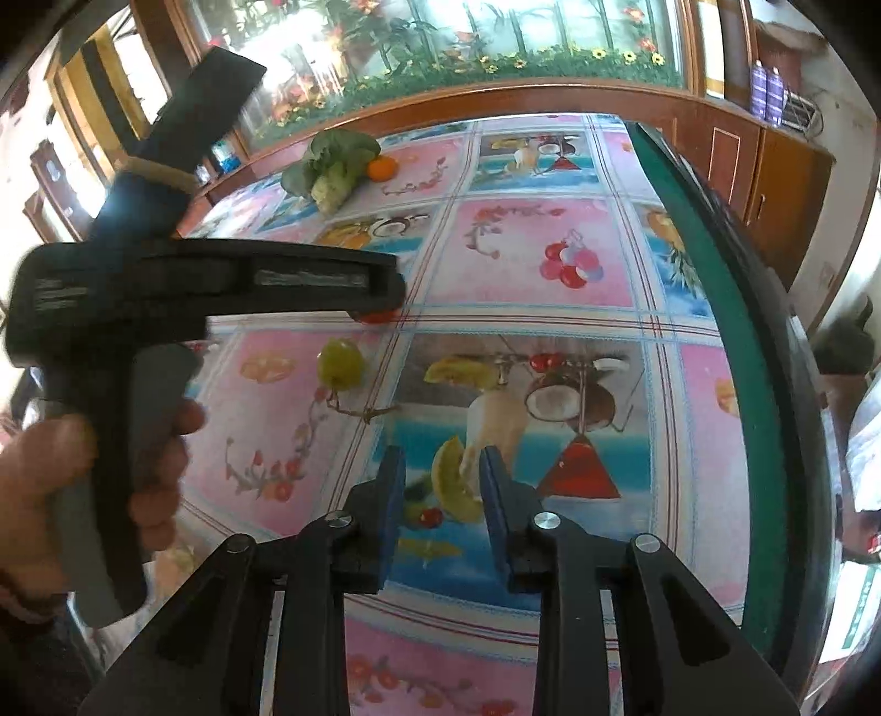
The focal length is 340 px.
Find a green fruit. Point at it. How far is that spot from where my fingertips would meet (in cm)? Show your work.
Where the fingertips would meet: at (440, 460), depth ≈ 12.9 cm
Green fruit: at (341, 361), depth ≈ 16.5 cm
Ahead = object depth - fingertip depth = 16.5 - 12.9 = 3.6 cm
Right of the fingertips ≈ -4.9 cm
Down from the fingertips ≈ -3.9 cm
Total distance = √(ahead² + right² + down²) = √(3.6² + (-4.9)² + (-3.9)²) = 7.2 cm
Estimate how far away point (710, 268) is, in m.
0.16
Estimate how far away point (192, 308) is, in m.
0.07
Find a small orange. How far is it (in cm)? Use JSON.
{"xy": [384, 167], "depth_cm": 32.6}
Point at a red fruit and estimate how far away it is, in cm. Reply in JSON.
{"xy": [570, 279], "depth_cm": 18.3}
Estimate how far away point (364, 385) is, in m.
0.17
